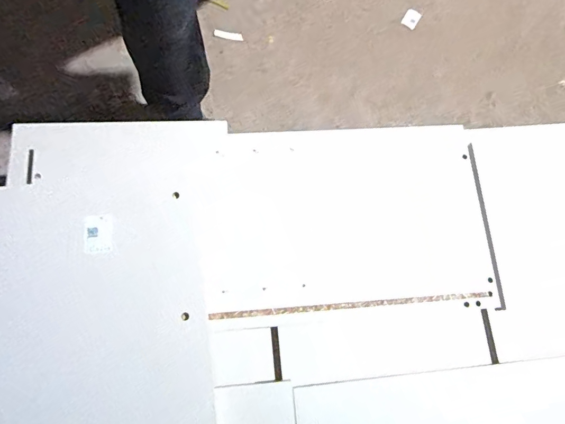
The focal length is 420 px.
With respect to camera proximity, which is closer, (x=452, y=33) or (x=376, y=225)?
(x=376, y=225)

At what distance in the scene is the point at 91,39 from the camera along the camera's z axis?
4.068 ft

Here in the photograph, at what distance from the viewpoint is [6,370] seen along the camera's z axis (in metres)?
0.602

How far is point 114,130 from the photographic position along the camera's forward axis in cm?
73.3

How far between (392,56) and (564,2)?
620 millimetres

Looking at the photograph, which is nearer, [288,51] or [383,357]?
[383,357]

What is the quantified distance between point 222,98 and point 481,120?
2.341 ft

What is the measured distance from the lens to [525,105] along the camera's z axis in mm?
1199

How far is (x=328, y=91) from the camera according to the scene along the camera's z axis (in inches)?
45.20

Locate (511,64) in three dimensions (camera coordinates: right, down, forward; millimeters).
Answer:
(674, -433, 1236)

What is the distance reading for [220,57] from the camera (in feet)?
3.777

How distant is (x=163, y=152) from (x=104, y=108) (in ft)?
1.711

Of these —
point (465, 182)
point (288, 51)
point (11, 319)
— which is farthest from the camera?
point (288, 51)

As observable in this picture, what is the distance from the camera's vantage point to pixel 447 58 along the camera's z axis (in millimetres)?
1204

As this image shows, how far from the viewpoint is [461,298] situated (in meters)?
0.688

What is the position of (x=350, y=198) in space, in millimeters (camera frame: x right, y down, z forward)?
(120, -23, 738)

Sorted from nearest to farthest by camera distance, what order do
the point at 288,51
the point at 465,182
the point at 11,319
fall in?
the point at 11,319 < the point at 465,182 < the point at 288,51

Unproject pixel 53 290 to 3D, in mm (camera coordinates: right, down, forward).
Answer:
(-358, 123, 656)

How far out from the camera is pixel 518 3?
4.290 feet

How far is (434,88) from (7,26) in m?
1.180

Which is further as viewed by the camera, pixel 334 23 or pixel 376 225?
pixel 334 23

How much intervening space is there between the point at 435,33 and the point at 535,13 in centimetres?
35.6

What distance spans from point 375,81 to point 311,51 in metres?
0.203
